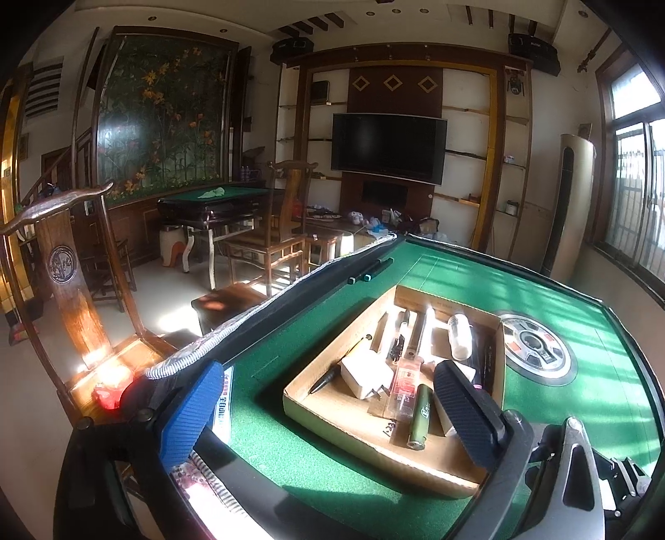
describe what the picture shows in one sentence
a two-fingered gripper reaches over a green-topped game table holding a shallow cardboard box of small items, in a sunny room with wooden chairs, a wall-mounted tv and a second green-topped table.

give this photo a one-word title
clutter

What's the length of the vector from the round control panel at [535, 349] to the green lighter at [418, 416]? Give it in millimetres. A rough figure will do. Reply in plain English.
Looks like 308 millimeters.

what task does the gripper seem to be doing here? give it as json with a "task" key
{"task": "picking up or sorting small items in an open cardboard box"}

